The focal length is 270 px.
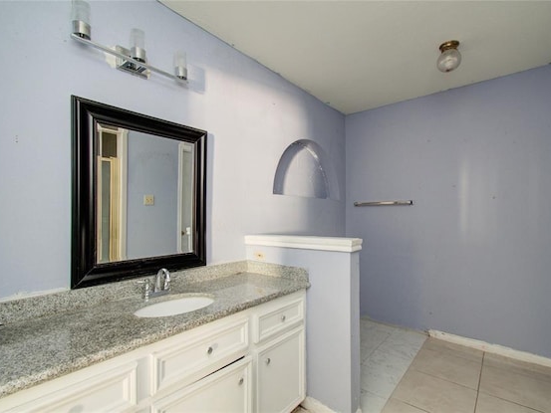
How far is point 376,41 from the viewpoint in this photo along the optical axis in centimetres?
189

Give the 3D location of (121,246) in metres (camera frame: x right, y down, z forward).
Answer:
(-0.77, 0.20, 1.38)

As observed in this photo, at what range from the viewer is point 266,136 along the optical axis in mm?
2215

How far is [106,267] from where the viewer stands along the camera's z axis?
4.29ft

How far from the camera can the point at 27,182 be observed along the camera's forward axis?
113 centimetres

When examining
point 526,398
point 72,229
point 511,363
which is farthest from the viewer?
point 511,363

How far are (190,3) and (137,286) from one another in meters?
1.61

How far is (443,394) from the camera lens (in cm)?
182

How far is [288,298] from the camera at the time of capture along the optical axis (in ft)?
5.25

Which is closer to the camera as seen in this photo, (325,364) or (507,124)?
(325,364)

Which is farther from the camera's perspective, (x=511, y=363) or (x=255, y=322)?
(x=511, y=363)

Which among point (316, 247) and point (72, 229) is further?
point (316, 247)

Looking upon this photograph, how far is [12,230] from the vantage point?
1.10 metres

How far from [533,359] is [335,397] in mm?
1808

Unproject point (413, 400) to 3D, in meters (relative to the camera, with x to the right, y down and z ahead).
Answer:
(0.91, 1.28, 1.77)

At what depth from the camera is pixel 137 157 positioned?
145 centimetres

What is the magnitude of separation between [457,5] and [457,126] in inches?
50.6

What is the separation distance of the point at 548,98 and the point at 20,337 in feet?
11.6

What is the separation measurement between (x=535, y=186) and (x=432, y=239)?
896 millimetres

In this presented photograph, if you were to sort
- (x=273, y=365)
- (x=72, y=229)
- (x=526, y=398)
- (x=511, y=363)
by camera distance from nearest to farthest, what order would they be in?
(x=72, y=229) → (x=273, y=365) → (x=526, y=398) → (x=511, y=363)

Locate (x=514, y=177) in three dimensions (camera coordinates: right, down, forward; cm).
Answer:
(204, -25, 227)

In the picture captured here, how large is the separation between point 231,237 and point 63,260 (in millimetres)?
951

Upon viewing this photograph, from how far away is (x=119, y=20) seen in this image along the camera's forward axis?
140cm
